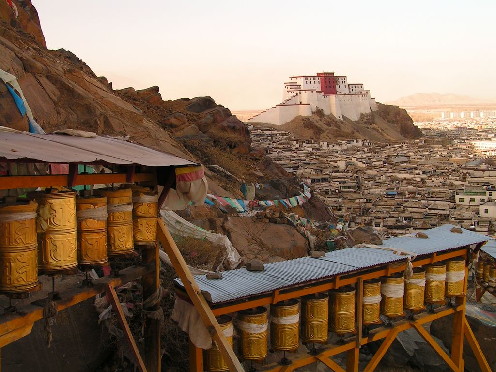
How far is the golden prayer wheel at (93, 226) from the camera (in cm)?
295.1
